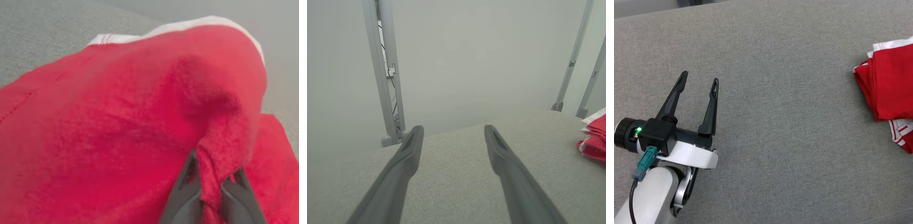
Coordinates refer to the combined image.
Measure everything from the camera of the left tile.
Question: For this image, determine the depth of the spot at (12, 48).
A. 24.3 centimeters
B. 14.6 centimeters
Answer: A

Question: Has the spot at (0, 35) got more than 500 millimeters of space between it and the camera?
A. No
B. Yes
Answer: A

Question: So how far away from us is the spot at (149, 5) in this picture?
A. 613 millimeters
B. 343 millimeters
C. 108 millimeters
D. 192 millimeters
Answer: A

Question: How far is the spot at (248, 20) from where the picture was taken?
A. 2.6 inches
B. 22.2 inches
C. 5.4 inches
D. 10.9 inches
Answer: B

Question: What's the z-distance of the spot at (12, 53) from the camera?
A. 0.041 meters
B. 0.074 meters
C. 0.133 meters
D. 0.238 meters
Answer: D

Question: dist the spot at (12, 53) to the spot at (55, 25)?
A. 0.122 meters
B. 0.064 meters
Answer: B

